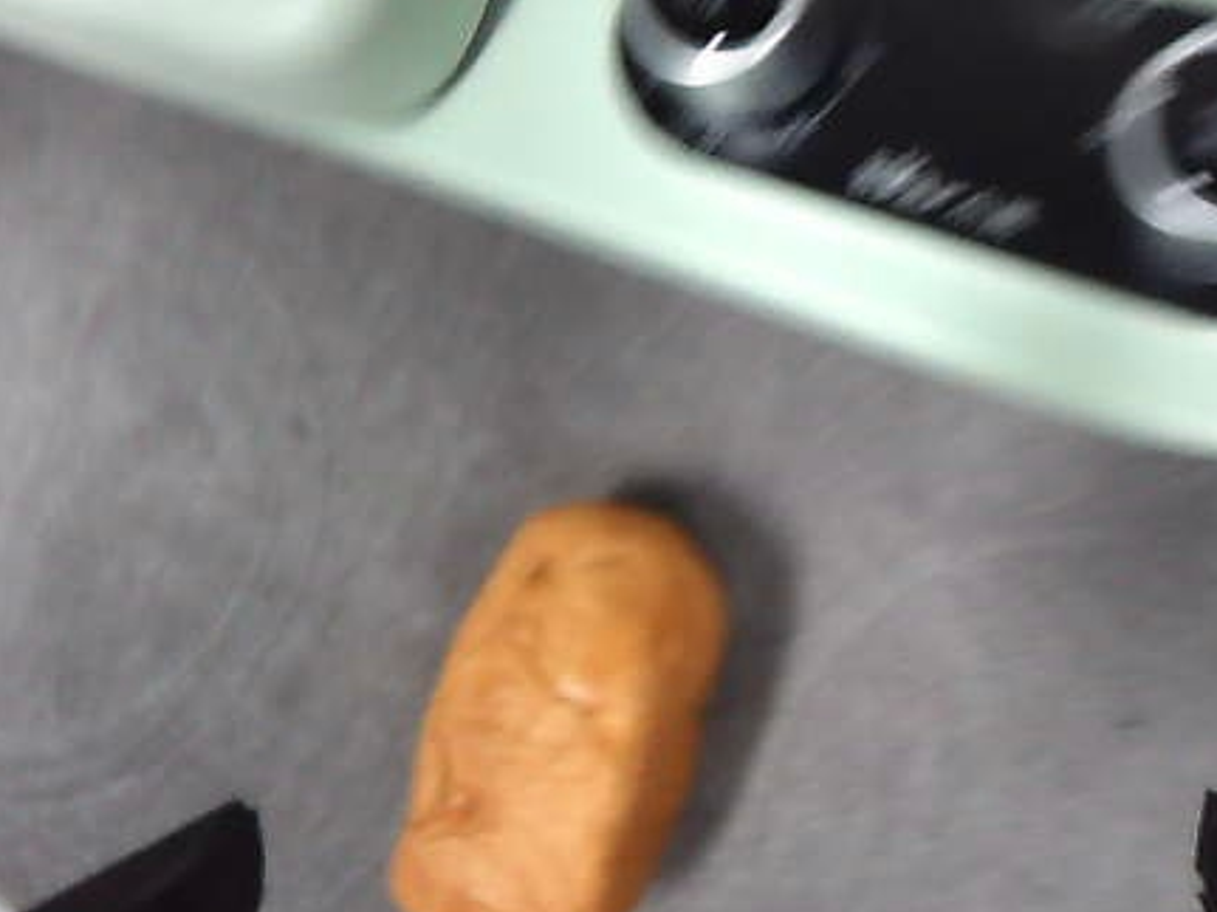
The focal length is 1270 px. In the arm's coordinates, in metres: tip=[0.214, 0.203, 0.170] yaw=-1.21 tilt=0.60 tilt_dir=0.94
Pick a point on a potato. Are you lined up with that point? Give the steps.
Potato: pixel (557, 738)
Going straight down, the gripper lands at: (979, 766)
Gap right in the image ≈ -0.070 m
Gap up in the image ≈ 0.006 m
Image right, in the arm's axes = (cos(yaw), sin(yaw)) = (cos(-1.21), sin(-1.21)) = (0.353, -0.936)
Image up, in the arm's axes = (-sin(yaw), cos(yaw)) = (0.936, 0.353)
Move = gap right · image right + gap up · image up = -0.070 · (0.353, -0.936) + 0.006 · (0.936, 0.353) = (-0.019, 0.068) m
Goal = tip + move = (0.214, 0.203) + (-0.019, 0.068) = (0.195, 0.271) m
Length of the move = √((-0.019)² + 0.068²) = 0.071 m
Lined up (within 0.02 m)? 0.071 ≥ 0.02, so no
